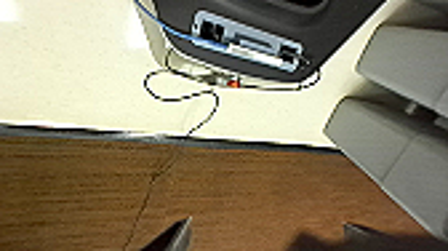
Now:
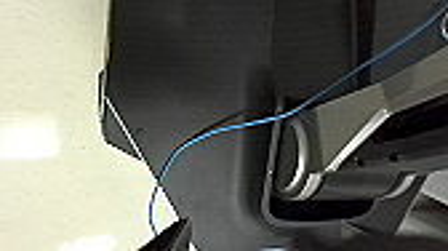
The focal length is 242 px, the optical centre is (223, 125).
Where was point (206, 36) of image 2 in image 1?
out of view
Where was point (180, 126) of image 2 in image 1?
out of view
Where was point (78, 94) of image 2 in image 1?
out of view
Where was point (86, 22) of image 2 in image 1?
out of view
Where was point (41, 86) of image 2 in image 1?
out of view
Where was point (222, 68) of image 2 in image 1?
out of view
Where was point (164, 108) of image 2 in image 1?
out of view
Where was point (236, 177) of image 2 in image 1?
out of view
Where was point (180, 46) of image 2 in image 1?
out of view
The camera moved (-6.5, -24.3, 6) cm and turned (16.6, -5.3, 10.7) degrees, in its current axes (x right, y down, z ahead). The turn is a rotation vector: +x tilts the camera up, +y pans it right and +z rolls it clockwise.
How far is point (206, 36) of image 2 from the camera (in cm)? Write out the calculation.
Same point in image 1: out of view, so can't triangulate
Depth by eye ≈ 34.0 cm
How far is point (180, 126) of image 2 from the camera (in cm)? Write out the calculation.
Same point in image 1: out of view, so can't triangulate
Depth by eye ≈ 33.3 cm
